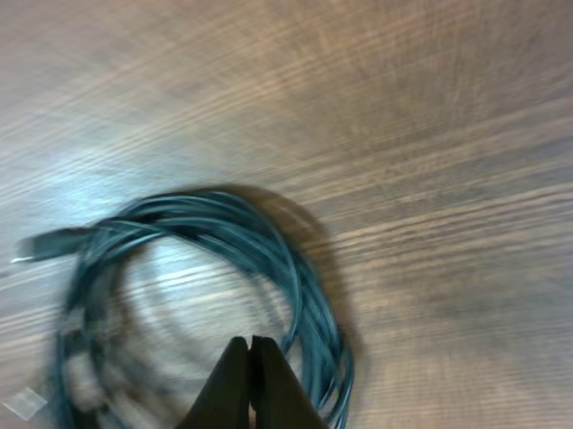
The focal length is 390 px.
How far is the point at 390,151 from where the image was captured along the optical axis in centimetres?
13.8

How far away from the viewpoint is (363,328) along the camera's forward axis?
0.485 ft

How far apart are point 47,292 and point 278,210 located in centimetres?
12.3

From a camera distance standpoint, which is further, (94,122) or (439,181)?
(94,122)

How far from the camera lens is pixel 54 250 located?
17.1 cm

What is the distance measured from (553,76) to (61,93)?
0.186m

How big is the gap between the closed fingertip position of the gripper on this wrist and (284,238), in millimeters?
59

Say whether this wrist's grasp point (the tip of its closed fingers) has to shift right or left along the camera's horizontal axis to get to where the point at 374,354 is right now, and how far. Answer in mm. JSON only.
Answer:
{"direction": "right", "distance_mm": 41}

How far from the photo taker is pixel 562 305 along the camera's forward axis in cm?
13.3

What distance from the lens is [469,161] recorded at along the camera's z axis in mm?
134

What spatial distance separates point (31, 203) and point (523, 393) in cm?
21.5

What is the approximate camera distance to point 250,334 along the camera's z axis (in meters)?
0.158

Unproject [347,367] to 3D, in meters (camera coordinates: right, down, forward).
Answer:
(0.023, 0.058, 0.147)

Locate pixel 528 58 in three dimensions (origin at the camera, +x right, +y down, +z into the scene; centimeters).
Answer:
(7.5, -4.9, 12.7)

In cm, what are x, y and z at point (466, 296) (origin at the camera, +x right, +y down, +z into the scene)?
(6.2, 2.8, 13.9)

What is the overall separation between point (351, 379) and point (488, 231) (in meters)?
0.072

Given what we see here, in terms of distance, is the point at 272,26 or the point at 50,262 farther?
the point at 50,262

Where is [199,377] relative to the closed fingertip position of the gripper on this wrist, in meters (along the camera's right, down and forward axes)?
(-0.029, 0.036, 0.071)

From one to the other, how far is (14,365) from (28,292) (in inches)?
1.66

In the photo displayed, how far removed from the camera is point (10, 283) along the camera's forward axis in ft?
0.597

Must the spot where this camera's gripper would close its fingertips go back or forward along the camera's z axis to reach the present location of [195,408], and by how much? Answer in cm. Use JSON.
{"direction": "back", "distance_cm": 3.4}

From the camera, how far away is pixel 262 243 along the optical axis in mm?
145

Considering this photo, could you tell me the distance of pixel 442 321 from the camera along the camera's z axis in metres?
0.142

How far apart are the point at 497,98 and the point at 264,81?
3.08 inches
